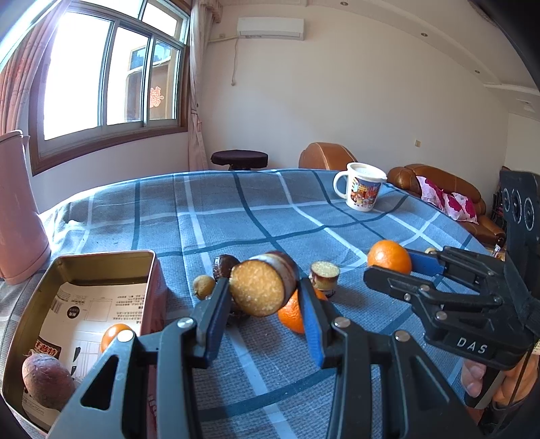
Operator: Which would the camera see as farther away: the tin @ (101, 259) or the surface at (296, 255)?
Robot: surface at (296, 255)
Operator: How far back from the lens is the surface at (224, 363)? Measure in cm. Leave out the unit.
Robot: 14.1
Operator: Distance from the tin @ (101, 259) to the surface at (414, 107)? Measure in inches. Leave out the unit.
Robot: 129.0
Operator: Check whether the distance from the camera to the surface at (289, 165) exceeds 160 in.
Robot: No
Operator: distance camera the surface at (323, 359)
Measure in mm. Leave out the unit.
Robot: 64
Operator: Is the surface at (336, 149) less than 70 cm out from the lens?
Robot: No
